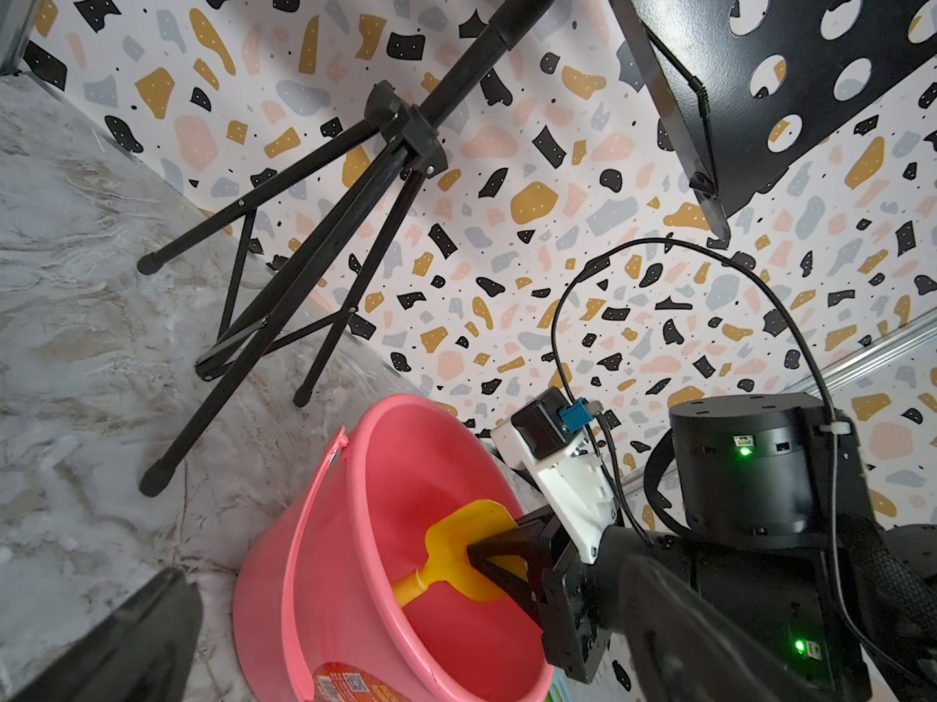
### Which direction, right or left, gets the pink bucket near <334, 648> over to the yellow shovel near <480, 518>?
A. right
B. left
A.

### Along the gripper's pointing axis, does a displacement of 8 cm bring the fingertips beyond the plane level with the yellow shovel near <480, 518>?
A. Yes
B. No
B.

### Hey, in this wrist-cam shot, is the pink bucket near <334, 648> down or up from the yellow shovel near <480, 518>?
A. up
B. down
B.

